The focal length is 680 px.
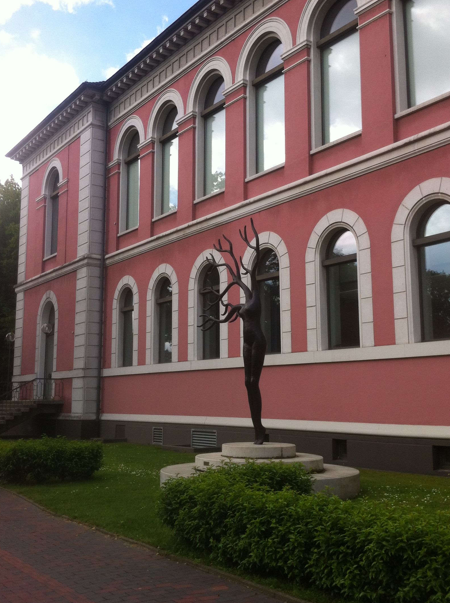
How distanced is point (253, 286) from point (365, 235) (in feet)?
14.7

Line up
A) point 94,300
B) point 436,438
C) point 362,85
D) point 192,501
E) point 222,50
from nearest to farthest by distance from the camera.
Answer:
point 192,501 < point 436,438 < point 362,85 < point 222,50 < point 94,300

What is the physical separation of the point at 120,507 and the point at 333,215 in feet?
29.3

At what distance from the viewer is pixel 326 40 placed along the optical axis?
58.4 ft

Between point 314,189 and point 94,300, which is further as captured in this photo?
point 94,300

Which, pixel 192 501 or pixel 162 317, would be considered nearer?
pixel 192 501

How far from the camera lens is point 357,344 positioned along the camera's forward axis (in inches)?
634

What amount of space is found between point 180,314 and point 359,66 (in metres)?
9.77

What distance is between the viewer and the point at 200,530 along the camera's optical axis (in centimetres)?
811

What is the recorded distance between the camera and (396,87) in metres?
15.6

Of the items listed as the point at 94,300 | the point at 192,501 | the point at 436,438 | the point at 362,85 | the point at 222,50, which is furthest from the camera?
the point at 94,300

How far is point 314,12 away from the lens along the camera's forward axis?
18.0 m

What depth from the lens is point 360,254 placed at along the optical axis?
1590 cm

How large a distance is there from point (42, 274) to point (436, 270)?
2107 centimetres

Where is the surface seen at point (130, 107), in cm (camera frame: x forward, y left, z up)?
(2669, 374, 769)

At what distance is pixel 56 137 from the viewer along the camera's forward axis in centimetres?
3133

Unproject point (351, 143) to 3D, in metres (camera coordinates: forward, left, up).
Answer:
(16.68, -3.14, 3.90)

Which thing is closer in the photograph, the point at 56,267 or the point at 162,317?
the point at 162,317

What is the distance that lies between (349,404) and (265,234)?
18.1 feet

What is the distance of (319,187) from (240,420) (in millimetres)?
6906

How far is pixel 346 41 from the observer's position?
17.4m

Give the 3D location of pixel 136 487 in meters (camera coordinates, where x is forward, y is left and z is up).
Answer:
(13.43, 1.75, -3.68)

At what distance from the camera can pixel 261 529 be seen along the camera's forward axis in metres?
7.30
